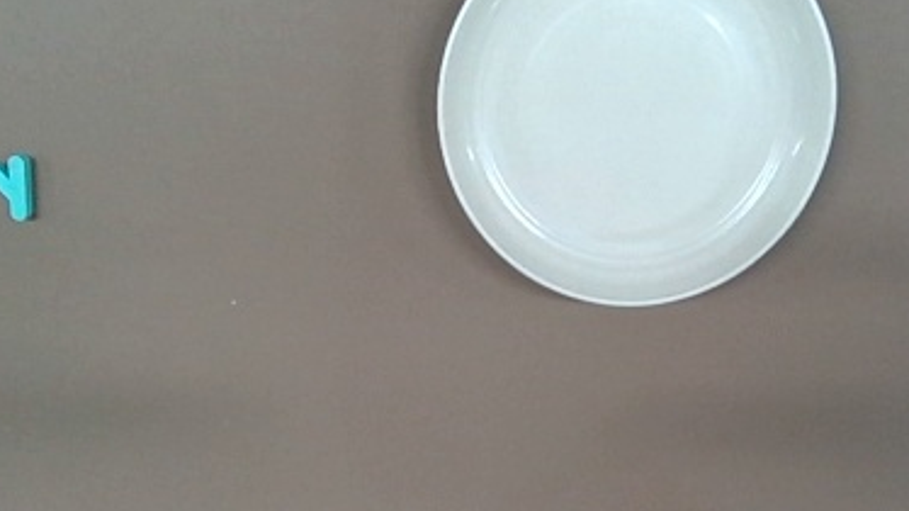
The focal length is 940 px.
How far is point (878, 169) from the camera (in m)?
0.498
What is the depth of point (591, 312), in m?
0.528
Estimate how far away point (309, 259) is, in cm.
51.9
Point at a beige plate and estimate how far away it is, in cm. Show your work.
Position in the image: (635, 98)
Edges: (438, 99), (837, 99)
Apparent span = 837 - 438 = 399 px
Physical span ≈ 19.7 cm
Distance from the camera = focal length · physical span / apparent span = 940 · 19.7 / 399 = 46.4 cm
